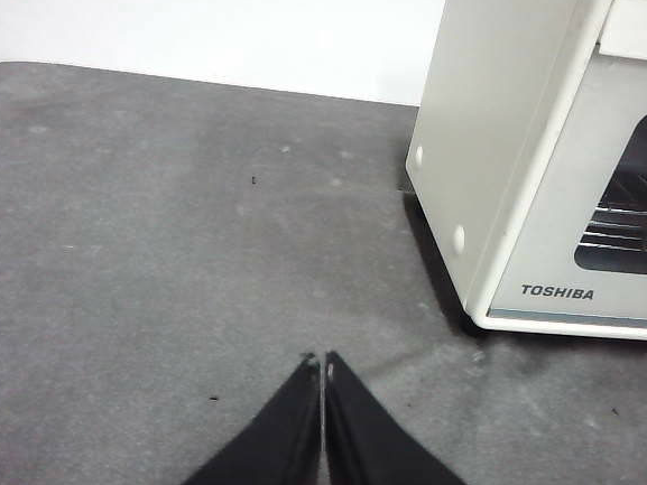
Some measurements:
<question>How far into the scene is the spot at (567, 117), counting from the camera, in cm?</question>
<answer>21.8 cm.</answer>
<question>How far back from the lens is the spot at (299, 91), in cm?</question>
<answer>68.6 cm.</answer>
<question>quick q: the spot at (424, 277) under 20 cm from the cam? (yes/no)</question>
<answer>No.</answer>
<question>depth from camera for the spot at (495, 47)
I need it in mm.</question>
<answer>277 mm.</answer>
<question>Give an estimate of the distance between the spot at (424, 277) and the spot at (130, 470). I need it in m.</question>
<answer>0.225 m.</answer>
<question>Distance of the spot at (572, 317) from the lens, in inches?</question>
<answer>11.2 in.</answer>
